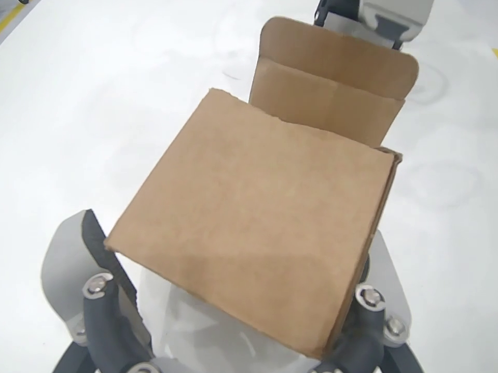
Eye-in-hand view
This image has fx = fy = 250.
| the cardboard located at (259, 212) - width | 0.09 m |
